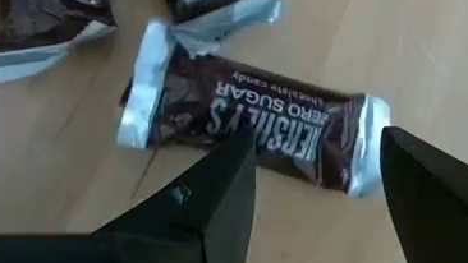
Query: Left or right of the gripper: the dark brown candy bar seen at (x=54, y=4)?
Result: left
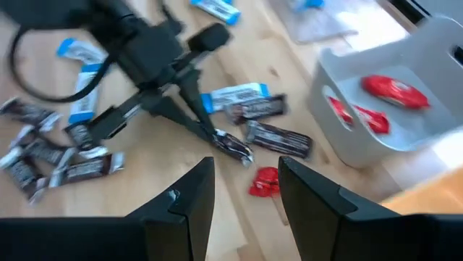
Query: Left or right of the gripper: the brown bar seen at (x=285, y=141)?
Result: right
